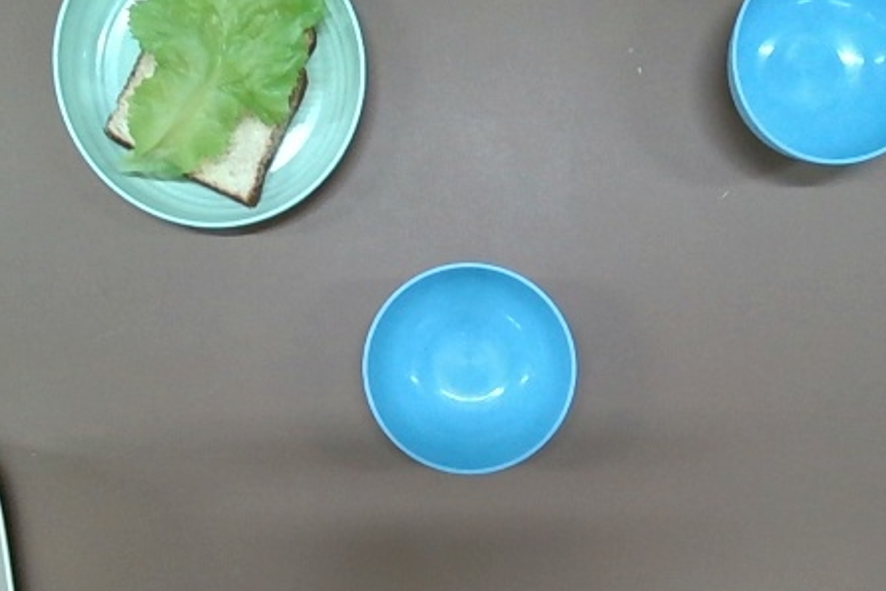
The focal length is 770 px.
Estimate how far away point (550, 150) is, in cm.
52.9
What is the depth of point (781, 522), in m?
0.561
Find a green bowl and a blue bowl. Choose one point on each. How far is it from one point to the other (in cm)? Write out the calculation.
Green bowl: pixel (94, 48), depth ≈ 51.4 cm
Blue bowl: pixel (843, 28), depth ≈ 50.8 cm
Gap in the image plane ≈ 50.0 cm
Depth gap = 51.4 - 50.8 = 0.6 cm
Straight-line distance = sqrt(gap in the image plane^2 + depth gap^2) = sqrt(50.0^2 + 0.6^2) = 50.0 cm
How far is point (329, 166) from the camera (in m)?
0.512
